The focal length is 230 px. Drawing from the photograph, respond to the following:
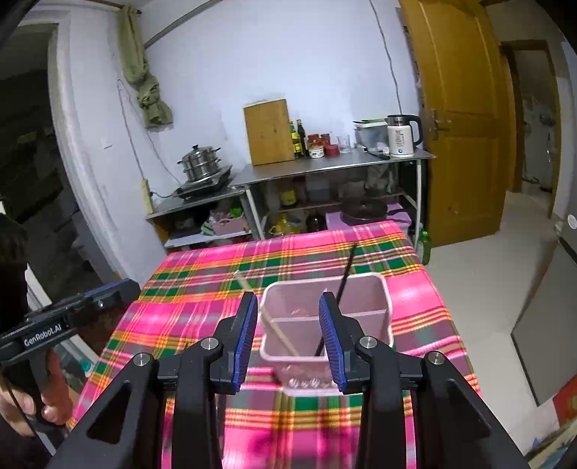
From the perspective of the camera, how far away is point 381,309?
0.24 meters

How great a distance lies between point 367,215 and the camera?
1345mm

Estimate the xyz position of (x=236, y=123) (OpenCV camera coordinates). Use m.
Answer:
(-0.375, -0.809, 1.517)

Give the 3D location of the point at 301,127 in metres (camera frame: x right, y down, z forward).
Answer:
(0.087, -0.737, 1.463)

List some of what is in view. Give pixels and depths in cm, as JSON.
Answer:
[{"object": "pink utensil holder", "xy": [367, 290], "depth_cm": 27.8}]

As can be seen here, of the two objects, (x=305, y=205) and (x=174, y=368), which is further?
(x=305, y=205)

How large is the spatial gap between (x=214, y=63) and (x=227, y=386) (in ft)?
6.09

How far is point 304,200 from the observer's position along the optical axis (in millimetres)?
1641

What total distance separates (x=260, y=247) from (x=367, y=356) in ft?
1.95

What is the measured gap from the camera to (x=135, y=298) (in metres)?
0.16

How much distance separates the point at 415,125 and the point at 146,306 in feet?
4.83

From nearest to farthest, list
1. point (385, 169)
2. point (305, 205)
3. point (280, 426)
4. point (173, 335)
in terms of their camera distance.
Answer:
1. point (280, 426)
2. point (173, 335)
3. point (385, 169)
4. point (305, 205)

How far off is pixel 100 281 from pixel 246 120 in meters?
2.33

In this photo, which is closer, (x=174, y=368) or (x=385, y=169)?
(x=174, y=368)

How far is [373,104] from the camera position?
1.37 metres

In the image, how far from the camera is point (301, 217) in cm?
175.7

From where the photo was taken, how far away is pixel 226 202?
137.9 centimetres

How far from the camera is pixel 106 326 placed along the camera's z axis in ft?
4.43
